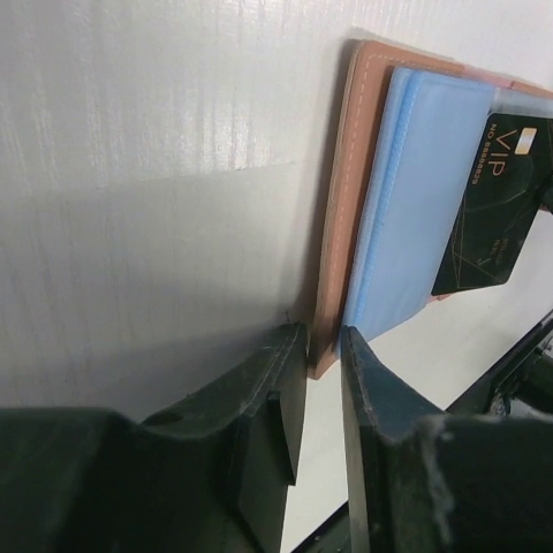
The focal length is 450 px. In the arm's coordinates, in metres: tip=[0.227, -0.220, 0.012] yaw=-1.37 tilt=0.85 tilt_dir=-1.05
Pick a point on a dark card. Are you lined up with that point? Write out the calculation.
Dark card: pixel (520, 149)
Spot straight below the gripper: (320, 329)
Gap right in the image ~ 0.110 m
Gap up in the image ~ 0.033 m
Image right, in the arm's axes = (cos(yaw), sin(yaw)) = (cos(-1.37), sin(-1.37)) = (0.199, -0.980)
Image up, in the arm's axes = (-sin(yaw), cos(yaw)) = (0.980, 0.199)
Move = gap right * image right + gap up * image up = 0.110 * (0.199, -0.980) + 0.033 * (0.980, 0.199) = (0.054, -0.101) m
Target = tip + move = (0.227, -0.220) + (0.054, -0.101) = (0.281, -0.321) m
Distance to move = sqrt(0.054**2 + (-0.101)**2) = 0.115 m
Lined up (within 0.02 m)? 0.115 >= 0.02, so no
